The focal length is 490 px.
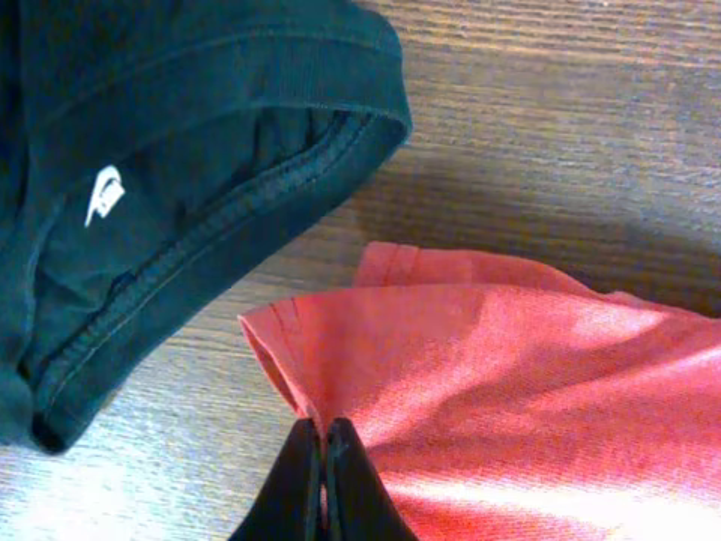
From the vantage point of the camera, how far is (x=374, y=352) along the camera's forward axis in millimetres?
139

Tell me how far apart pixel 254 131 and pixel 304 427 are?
84mm

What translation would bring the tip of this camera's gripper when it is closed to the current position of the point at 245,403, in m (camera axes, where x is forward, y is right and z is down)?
(0.074, -0.033, 0.013)

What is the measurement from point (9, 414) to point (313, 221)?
0.397ft

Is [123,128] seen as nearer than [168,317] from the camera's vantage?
Yes

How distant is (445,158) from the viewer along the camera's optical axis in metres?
0.15

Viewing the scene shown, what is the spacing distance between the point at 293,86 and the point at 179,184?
0.04 m

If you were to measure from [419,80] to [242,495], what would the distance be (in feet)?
0.51

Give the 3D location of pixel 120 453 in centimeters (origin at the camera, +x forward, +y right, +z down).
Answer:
(17.5, -8.9, 6.8)

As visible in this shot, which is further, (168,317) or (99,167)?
(168,317)

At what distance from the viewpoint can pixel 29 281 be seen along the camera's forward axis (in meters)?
0.14

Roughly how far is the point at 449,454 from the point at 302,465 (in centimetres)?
8.1

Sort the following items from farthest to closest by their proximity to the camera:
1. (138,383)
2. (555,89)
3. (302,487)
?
(138,383) > (555,89) > (302,487)

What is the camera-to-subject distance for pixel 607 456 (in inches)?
5.71

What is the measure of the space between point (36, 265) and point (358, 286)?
96 mm

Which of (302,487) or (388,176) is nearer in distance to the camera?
(302,487)

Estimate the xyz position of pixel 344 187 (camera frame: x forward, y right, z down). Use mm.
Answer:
(143, -5, -24)

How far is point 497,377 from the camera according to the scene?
5.74 inches

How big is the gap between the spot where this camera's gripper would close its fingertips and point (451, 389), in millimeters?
59

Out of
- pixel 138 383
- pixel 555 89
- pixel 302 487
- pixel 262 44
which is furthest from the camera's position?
pixel 138 383

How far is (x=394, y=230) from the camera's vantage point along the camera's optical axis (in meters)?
0.15

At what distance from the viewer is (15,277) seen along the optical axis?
139 mm

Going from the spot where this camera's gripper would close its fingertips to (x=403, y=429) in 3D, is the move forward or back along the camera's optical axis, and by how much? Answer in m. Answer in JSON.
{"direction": "forward", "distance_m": 0.047}

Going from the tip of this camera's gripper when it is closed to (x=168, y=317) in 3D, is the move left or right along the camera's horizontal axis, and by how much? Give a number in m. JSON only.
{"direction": "left", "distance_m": 0.055}

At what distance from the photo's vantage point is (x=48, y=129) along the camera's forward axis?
0.12 m

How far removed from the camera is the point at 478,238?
15.5 centimetres

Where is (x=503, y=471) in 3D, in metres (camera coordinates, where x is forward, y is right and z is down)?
(0.141, 0.041, 0.057)
